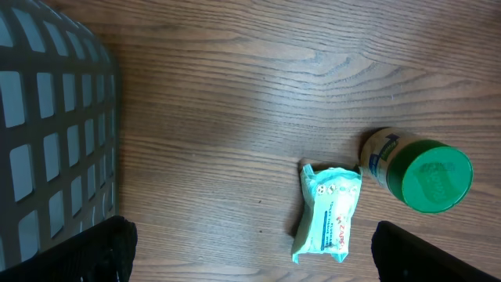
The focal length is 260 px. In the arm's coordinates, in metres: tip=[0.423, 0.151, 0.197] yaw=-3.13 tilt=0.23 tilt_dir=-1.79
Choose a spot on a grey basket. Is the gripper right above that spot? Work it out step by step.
Grey basket: at (59, 89)
Where the gripper would land: (240, 130)
Offset right in the picture ≈ -0.107 m
Offset up in the picture ≈ 0.049 m
Picture right, in the arm's axes = (cos(yaw), sin(yaw)) = (cos(-3.13), sin(-3.13)) = (-1.000, -0.012)
Picture up, in the arm's axes = (-sin(yaw), cos(yaw)) = (0.012, -1.000)
Move = offset right · picture right + offset up · picture up = -0.107 · (-1.000, -0.012) + 0.049 · (0.012, -1.000) = (0.108, -0.048) m
New position = tip + move = (0.423, 0.151) + (0.108, -0.048) = (0.531, 0.103) m
Length of the move = √(0.108² + (-0.048)²) = 0.118 m
Lined up (within 0.02 m)? 0.118 ≥ 0.02, so no
